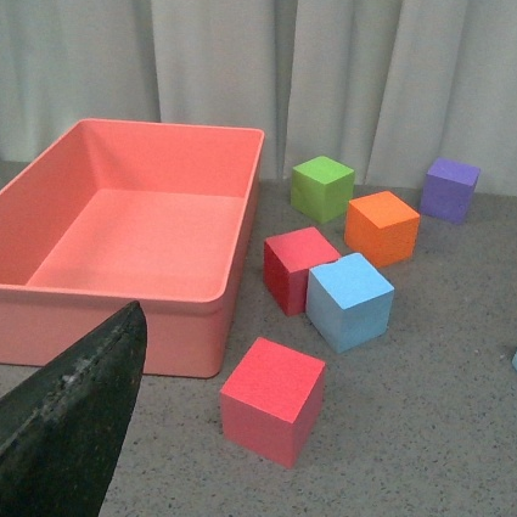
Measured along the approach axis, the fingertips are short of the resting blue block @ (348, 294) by 26.6 centimetres.
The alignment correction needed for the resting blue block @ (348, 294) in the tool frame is 3.2 centimetres right and 19.6 centimetres down.
